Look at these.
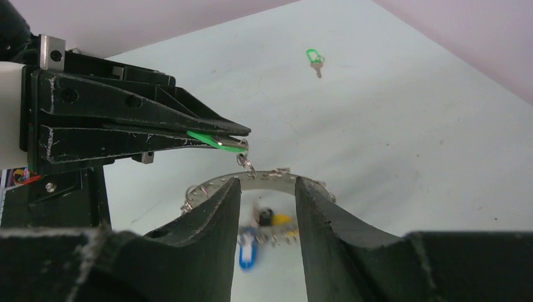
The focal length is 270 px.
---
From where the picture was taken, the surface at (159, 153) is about 445 millimetres away.
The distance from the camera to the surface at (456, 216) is 358 millimetres.
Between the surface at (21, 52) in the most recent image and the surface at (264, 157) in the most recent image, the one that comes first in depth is the surface at (21, 52) in the most recent image.
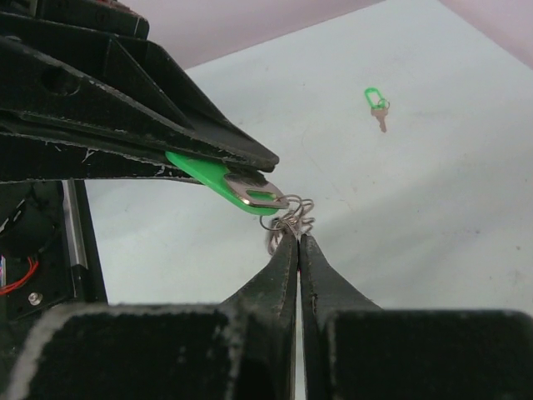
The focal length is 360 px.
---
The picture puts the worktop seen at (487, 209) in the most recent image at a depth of 419 millimetres.
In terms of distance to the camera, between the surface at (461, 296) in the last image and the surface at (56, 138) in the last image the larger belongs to the surface at (461, 296) in the last image.
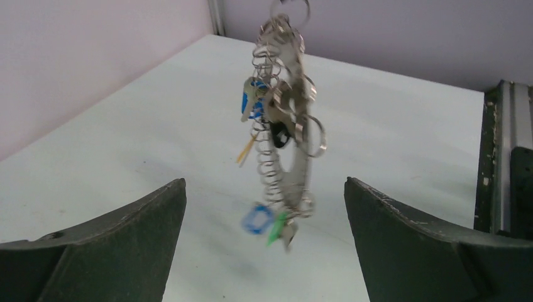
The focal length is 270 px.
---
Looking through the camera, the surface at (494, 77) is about 557 millimetres away.
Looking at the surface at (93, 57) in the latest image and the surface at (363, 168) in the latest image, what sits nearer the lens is the surface at (363, 168) in the latest image.
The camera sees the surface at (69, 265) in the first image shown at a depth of 32 millimetres.
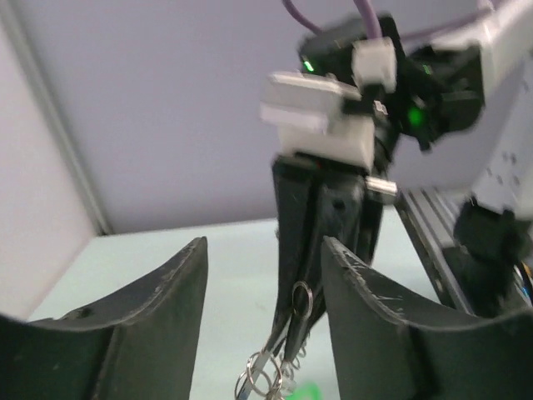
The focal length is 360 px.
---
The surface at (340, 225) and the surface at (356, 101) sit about 77 millimetres from each other.
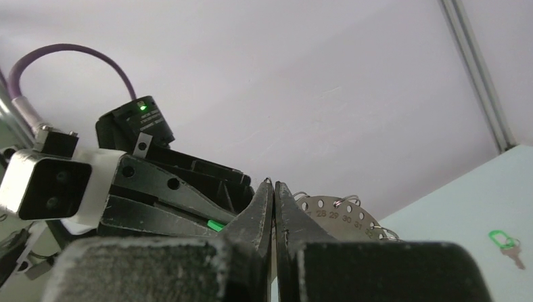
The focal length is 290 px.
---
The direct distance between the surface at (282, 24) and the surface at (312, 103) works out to 196 millimetres.
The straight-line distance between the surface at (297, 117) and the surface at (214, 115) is 205 millimetres.
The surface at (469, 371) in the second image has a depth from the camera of 29 millimetres.
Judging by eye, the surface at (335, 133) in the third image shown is 473 millimetres from the camera.
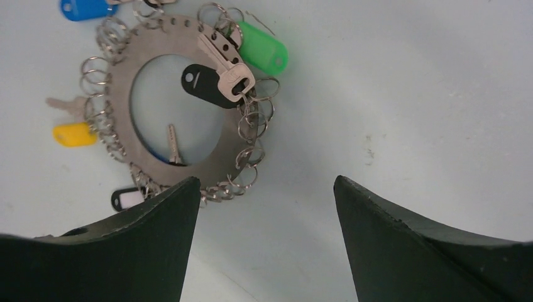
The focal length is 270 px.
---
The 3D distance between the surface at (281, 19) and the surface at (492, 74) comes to 131 millimetres.
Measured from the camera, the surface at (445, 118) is 168 millimetres away.
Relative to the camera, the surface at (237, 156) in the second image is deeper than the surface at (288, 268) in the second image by 38 millimetres.
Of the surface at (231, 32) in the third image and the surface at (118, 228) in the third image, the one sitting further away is the surface at (231, 32) in the third image.
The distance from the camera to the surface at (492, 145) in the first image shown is 420 millimetres.
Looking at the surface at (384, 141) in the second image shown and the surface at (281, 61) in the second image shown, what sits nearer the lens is the surface at (384, 141) in the second image shown.
